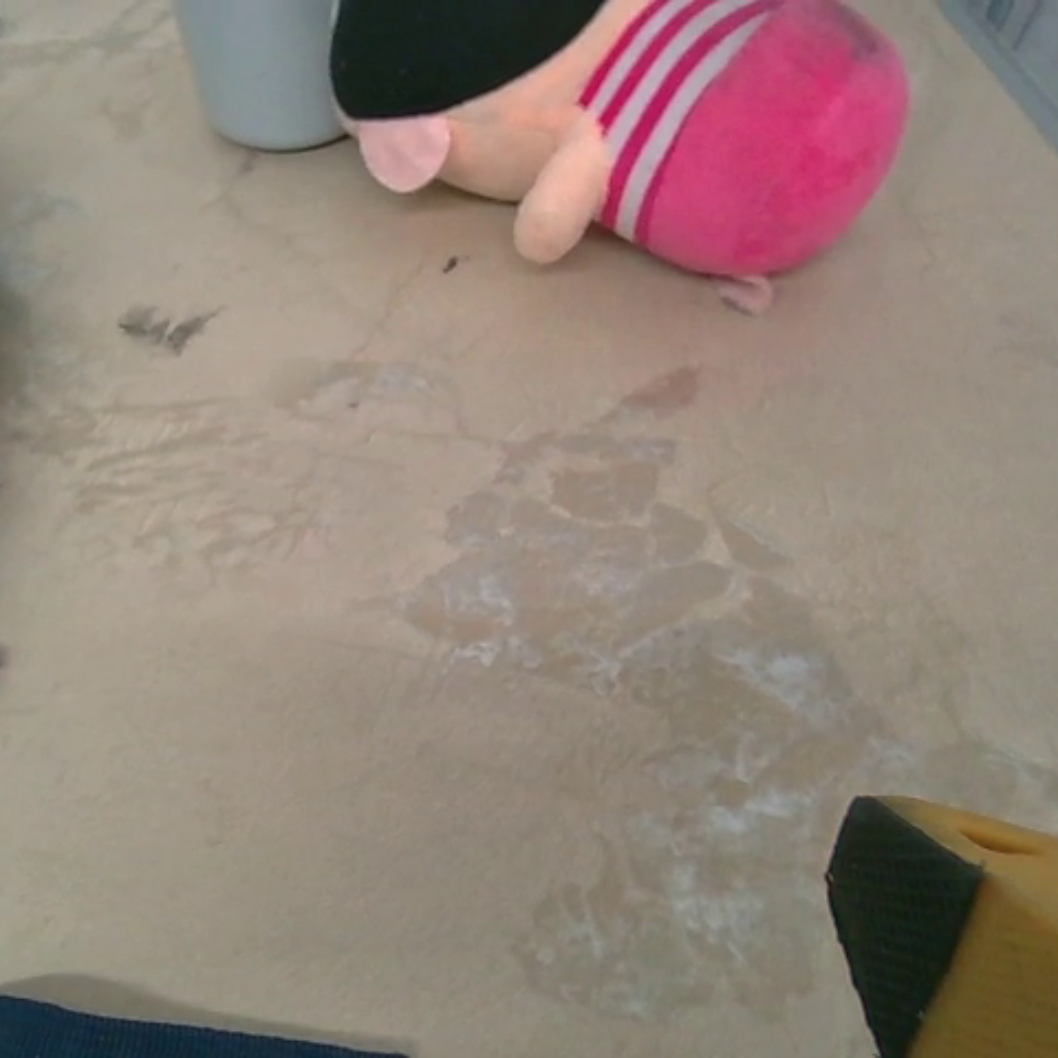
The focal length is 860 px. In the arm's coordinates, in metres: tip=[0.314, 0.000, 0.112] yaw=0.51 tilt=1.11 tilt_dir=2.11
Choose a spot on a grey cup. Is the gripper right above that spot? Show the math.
Grey cup: at (261, 78)
Where the gripper would land: (451, 998)
Gap right in the image ~ -0.055 m
Gap up in the image ~ 0.281 m
Image right, in the arm's axes = (cos(yaw), sin(yaw)) = (cos(0.51), sin(0.51)) = (0.873, 0.488)
Image up, in the arm's axes = (-sin(yaw), cos(yaw)) = (-0.488, 0.873)
Move = gap right * image right + gap up * image up = -0.055 * (0.873, 0.488) + 0.281 * (-0.488, 0.873) = (-0.185, 0.218) m
New position = tip + move = (0.314, 0.000) + (-0.185, 0.218) = (0.129, 0.218) m
Distance to move = sqrt((-0.185)**2 + 0.218**2) = 0.286 m
Lined up (within 0.02 m)? 0.286 >= 0.02, so no
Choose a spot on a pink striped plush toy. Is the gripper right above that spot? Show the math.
Pink striped plush toy: at (668, 122)
Where the gripper would land: (451, 998)
Gap right in the image ~ 0.072 m
Gap up in the image ~ 0.208 m
Image right, in the arm's axes = (cos(yaw), sin(yaw)) = (cos(0.51), sin(0.51)) = (0.873, 0.488)
Image up, in the arm's axes = (-sin(yaw), cos(yaw)) = (-0.488, 0.873)
Move = gap right * image right + gap up * image up = 0.072 * (0.873, 0.488) + 0.208 * (-0.488, 0.873) = (-0.039, 0.217) m
New position = tip + move = (0.314, 0.000) + (-0.039, 0.217) = (0.275, 0.217) m
Distance to move = sqrt((-0.039)**2 + 0.217**2) = 0.220 m
Lined up (within 0.02 m)? 0.220 >= 0.02, so no
